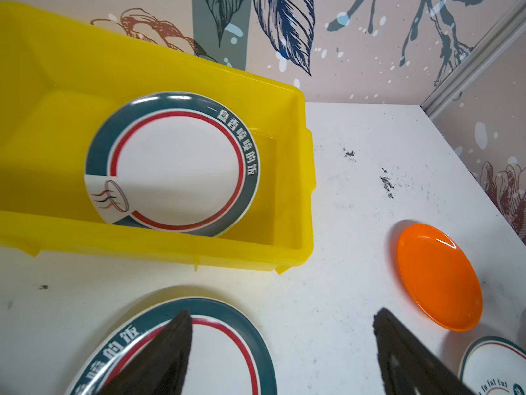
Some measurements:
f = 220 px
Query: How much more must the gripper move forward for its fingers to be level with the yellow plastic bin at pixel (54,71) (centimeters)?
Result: around 26.4 cm
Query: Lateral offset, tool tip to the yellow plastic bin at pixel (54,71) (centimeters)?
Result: left 29.1 cm
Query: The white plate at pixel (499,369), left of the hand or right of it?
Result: right
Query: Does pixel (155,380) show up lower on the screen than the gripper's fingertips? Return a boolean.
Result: true
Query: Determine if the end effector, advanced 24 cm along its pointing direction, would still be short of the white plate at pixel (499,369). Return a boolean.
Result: false
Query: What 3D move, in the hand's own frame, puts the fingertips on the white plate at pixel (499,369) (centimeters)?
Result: right 31.2 cm / down 26.5 cm / forward 11.2 cm
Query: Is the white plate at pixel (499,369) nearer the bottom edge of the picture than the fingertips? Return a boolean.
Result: true
